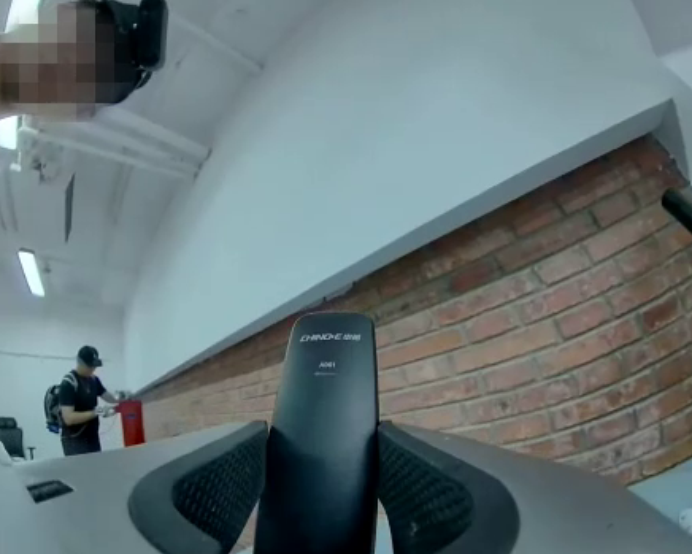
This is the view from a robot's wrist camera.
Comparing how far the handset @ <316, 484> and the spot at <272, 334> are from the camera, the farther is the spot at <272, 334>.
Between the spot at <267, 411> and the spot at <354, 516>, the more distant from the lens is the spot at <267, 411>.
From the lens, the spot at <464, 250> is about 21.7 inches away.
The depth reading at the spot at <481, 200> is 17.5 inches.
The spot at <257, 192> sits 35.8 inches from the camera.
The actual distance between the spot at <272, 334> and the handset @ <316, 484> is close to 34.5 inches.
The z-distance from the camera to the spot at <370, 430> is 3.7 inches.
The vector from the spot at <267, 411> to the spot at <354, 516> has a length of 37.1 inches.
